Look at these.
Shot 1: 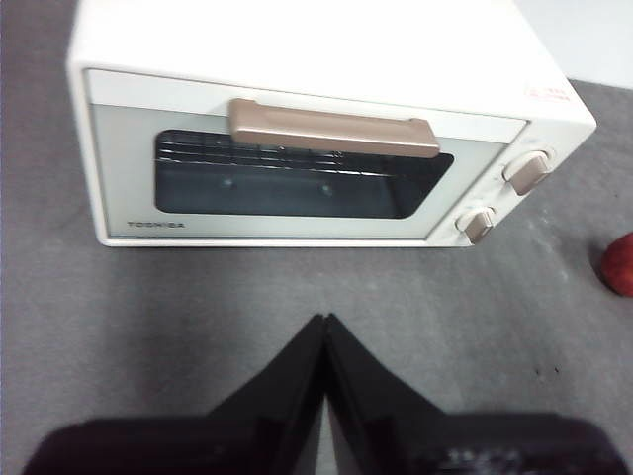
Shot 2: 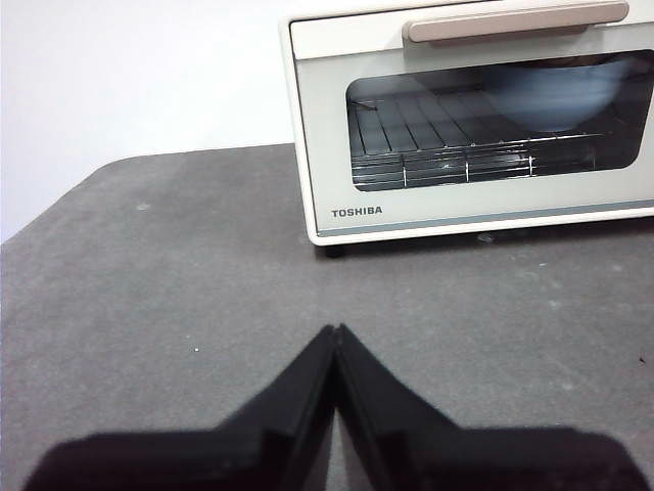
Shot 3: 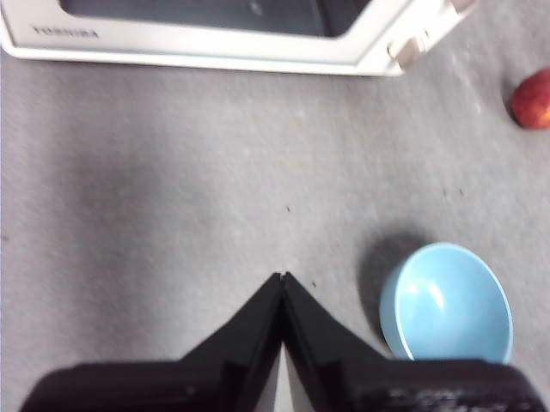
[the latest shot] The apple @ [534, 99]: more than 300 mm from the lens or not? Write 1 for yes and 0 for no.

1

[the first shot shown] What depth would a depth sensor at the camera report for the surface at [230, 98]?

265 mm

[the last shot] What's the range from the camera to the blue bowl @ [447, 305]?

382 mm

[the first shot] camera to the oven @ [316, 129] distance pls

271 mm

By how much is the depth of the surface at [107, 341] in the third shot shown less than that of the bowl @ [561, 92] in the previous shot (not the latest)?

58 mm

